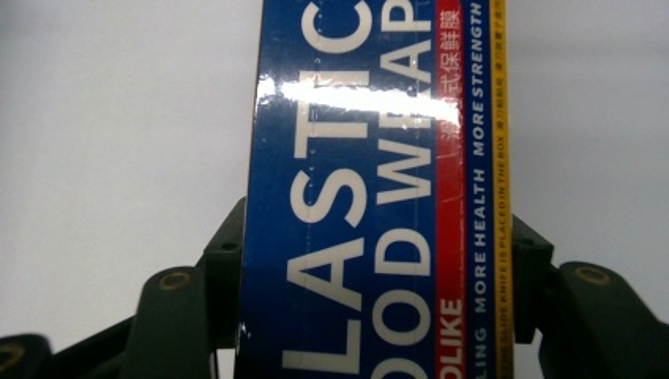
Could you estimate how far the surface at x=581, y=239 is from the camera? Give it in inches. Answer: Around 6 inches.
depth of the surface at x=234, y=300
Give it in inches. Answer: Somewhere near 3 inches.
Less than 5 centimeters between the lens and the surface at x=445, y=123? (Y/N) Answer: N.
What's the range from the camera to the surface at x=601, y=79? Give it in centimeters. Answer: Maybe 15 centimeters.
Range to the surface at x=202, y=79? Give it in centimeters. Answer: Estimated at 18 centimeters.
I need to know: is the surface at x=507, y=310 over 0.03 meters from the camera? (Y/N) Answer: Y.
